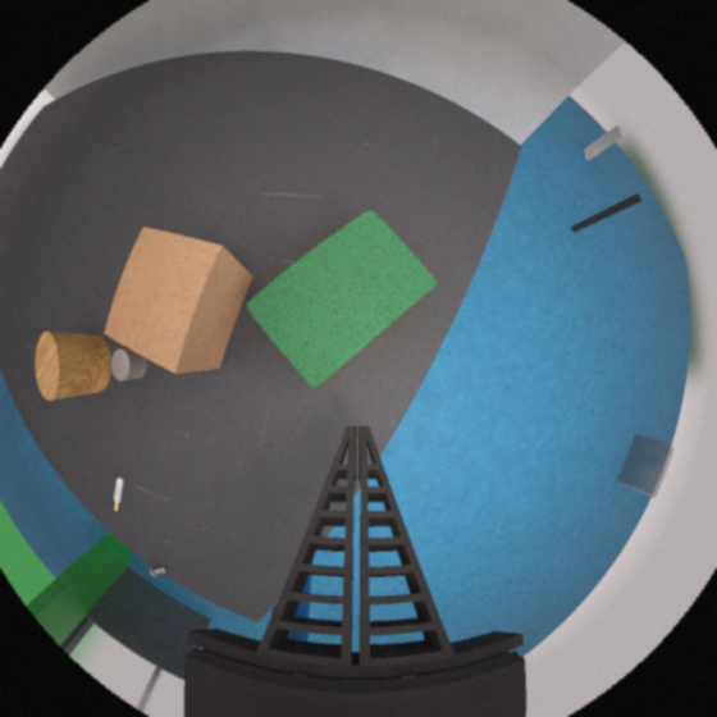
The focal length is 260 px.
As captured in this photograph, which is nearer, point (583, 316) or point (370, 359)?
point (370, 359)

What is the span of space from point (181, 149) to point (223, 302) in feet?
0.67

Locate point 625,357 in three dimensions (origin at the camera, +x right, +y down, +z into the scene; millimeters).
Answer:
(1947, -5, 1155)

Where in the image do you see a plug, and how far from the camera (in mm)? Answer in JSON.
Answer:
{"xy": [118, 491], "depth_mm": 145}

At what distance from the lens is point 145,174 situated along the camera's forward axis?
0.15 metres

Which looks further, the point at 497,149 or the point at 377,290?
the point at 497,149

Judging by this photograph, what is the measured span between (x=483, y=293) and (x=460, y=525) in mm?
1117

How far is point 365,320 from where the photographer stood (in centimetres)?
14.7

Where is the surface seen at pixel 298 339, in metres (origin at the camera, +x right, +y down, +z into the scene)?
(-0.034, -0.011, 0.144)

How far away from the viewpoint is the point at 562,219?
3.536 ft

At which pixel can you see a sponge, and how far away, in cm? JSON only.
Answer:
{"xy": [339, 296], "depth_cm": 14.6}

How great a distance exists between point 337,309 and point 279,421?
86mm

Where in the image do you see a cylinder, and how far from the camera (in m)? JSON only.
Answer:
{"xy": [128, 365], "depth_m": 0.135}

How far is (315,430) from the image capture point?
0.561ft

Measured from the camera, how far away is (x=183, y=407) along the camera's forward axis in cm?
16.1

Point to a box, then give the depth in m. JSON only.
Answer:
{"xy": [178, 301], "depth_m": 0.106}

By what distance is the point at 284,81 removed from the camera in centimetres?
16.1

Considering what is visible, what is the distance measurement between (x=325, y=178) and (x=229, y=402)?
0.18 m

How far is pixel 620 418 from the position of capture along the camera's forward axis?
116.0 centimetres

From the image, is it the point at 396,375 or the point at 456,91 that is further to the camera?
the point at 456,91

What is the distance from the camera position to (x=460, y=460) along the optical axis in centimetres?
101.7
